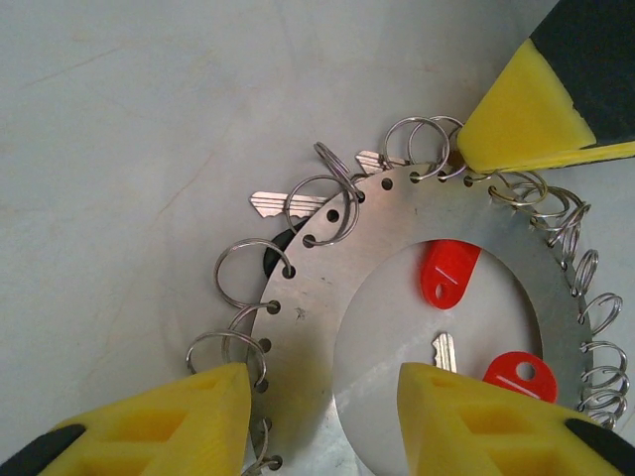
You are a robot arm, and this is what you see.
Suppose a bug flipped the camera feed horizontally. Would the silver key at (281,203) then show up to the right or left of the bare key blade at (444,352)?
right

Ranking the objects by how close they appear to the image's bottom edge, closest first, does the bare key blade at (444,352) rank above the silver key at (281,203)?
yes

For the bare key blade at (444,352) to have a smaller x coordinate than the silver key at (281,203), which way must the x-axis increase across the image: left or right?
left

